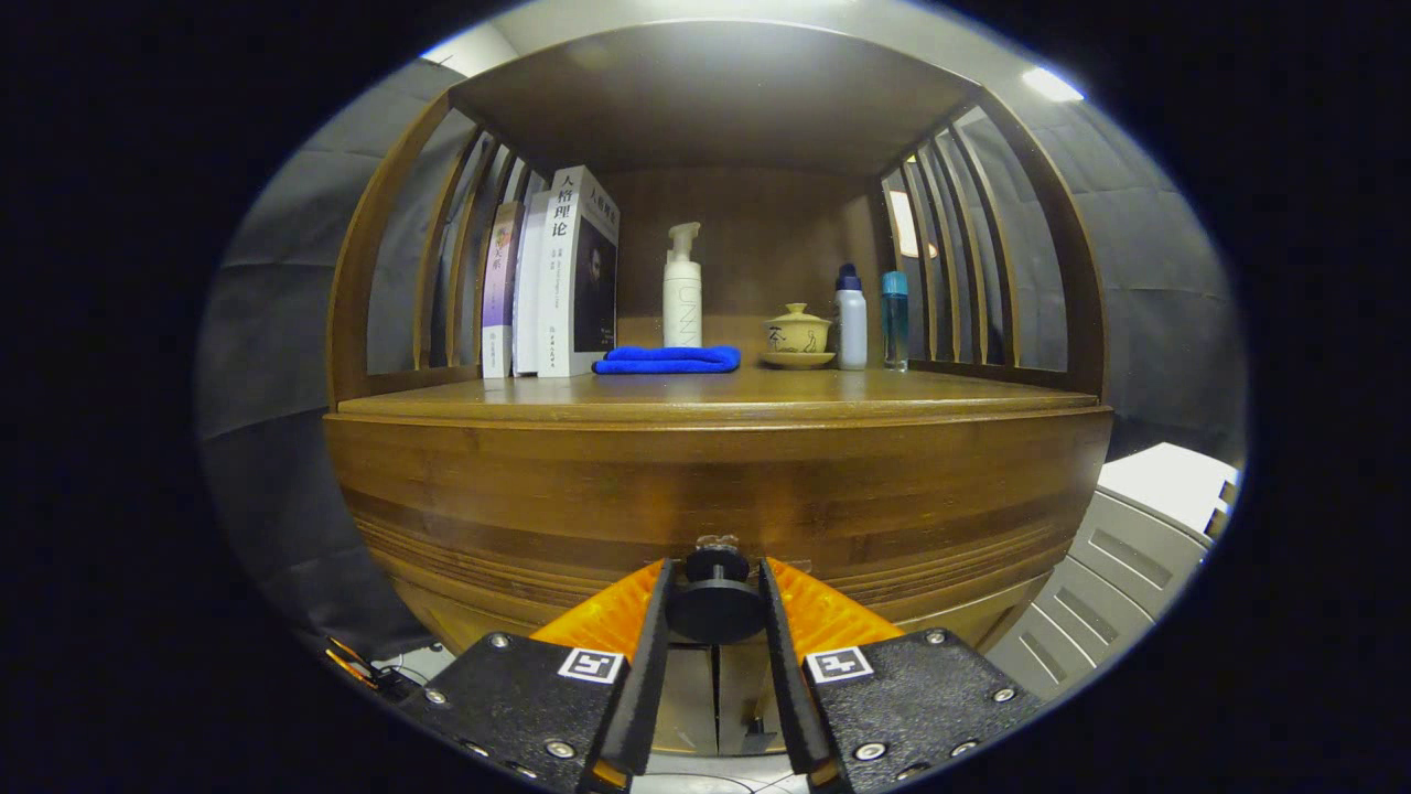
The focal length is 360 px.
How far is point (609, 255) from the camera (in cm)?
41.2
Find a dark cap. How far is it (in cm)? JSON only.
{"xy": [849, 277], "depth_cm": 36.5}
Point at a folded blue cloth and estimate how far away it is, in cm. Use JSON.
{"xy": [667, 358], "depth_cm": 34.2}
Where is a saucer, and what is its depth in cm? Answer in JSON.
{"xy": [798, 362], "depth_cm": 37.4}
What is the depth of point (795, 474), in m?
0.142
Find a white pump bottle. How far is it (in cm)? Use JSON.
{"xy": [680, 288], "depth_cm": 37.0}
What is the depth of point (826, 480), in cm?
14.2
